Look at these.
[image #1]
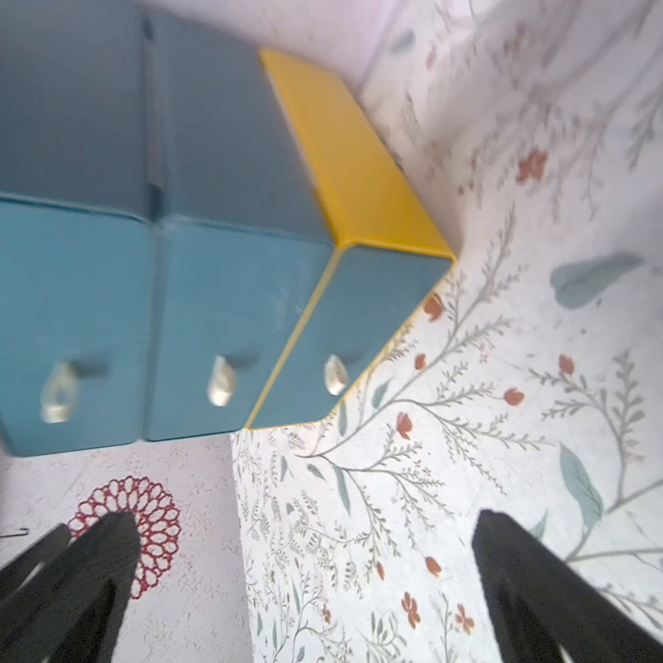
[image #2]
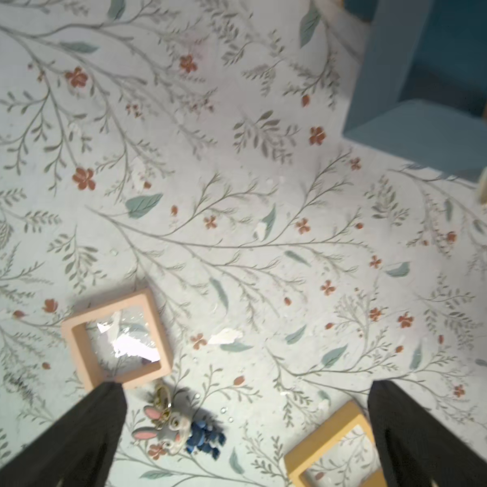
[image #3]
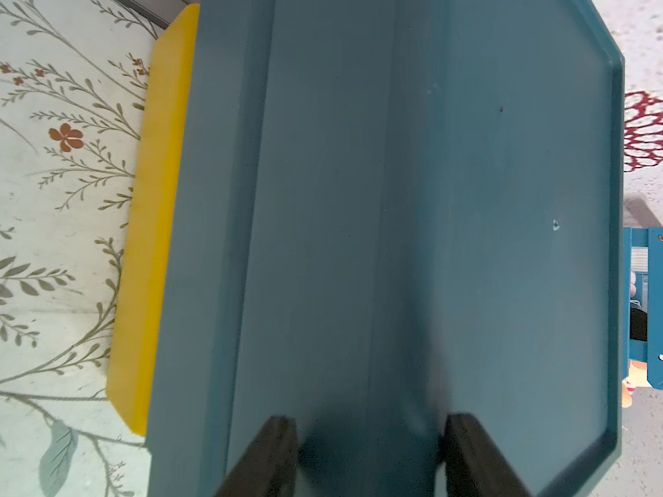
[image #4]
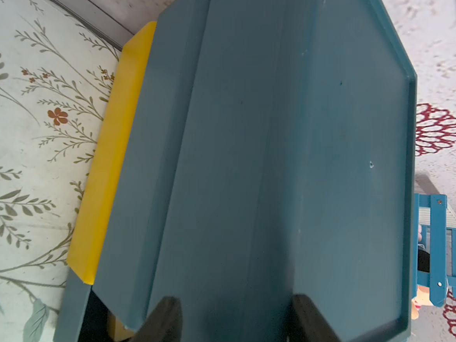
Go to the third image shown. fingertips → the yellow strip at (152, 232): 5.7 in
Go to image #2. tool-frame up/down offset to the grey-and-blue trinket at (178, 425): down 5.6 in
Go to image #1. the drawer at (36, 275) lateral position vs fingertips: left 3.6 in
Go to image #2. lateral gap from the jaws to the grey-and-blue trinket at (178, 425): left 2.5 in
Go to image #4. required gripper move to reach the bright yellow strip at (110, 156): left 3.9 in; up 0.0 in; forward 4.7 in
